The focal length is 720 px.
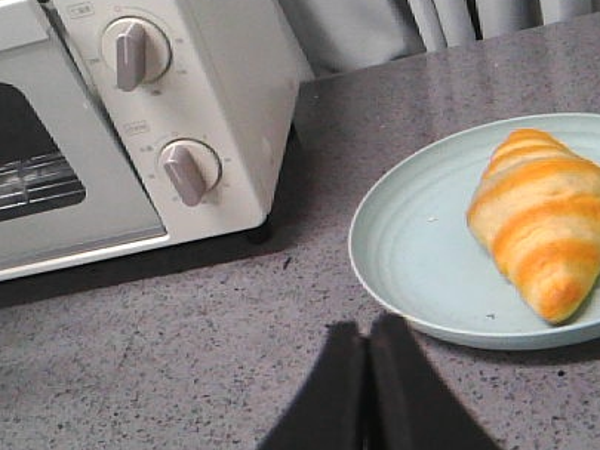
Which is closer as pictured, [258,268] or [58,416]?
[58,416]

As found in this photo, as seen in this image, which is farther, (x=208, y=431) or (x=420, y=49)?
(x=420, y=49)

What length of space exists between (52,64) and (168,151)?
0.075 m

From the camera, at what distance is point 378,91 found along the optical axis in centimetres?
62.3

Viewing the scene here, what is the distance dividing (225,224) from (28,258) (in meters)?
0.131

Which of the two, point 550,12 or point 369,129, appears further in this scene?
point 550,12

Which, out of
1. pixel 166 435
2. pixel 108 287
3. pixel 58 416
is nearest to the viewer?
pixel 166 435

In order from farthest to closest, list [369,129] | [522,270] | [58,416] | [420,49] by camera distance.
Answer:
[420,49] > [369,129] > [58,416] > [522,270]

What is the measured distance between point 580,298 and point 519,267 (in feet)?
0.104

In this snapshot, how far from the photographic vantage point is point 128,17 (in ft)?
1.248

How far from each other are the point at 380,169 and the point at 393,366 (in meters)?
0.425

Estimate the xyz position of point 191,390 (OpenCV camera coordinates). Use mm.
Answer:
(-55, 84, 388)

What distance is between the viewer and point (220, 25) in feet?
1.393

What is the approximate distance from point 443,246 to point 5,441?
9.96 inches

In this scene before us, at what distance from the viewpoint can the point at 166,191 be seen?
1.439 ft

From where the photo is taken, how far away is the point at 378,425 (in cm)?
8.9

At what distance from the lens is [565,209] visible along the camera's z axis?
0.344 m

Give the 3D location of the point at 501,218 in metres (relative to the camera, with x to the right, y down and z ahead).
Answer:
(0.102, -0.003, 0.360)

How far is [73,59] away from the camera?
40.6 centimetres

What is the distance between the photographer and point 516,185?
0.361 meters

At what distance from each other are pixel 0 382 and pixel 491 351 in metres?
0.283

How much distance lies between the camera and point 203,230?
45.2 centimetres

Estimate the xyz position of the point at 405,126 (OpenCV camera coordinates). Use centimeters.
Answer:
(8.2, -7.6, 55.5)
